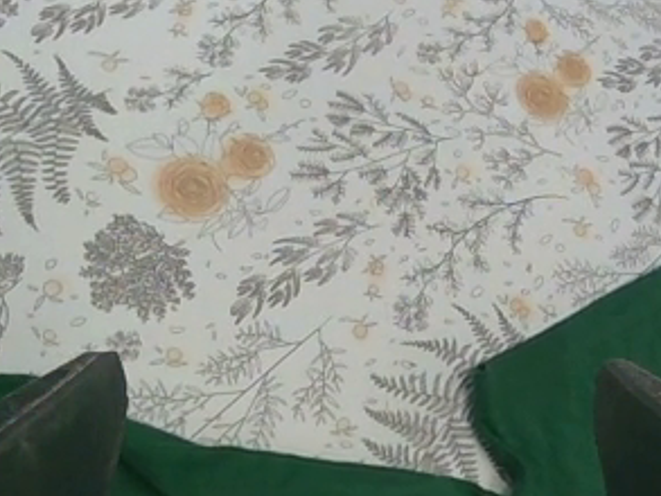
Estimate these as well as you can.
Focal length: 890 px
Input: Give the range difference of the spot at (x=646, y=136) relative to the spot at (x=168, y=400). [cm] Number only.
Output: 17.1
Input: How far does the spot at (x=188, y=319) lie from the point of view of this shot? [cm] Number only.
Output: 48.4
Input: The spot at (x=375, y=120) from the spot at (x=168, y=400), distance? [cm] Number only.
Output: 22.4
